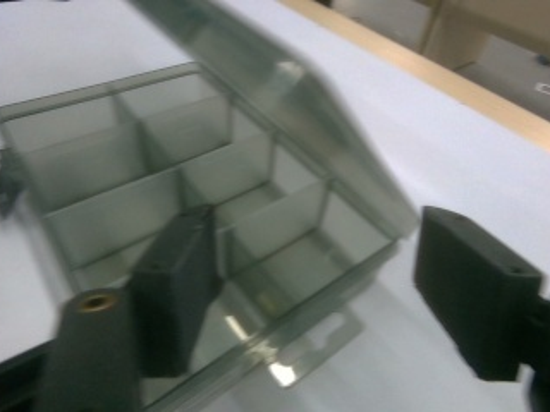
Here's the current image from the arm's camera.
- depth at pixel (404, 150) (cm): 28.7
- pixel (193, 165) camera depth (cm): 19.6
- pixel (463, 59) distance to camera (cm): 180.4
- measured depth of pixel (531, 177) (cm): 27.6
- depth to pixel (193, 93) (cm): 27.7
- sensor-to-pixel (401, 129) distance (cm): 30.6
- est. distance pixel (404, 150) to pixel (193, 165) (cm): 17.1
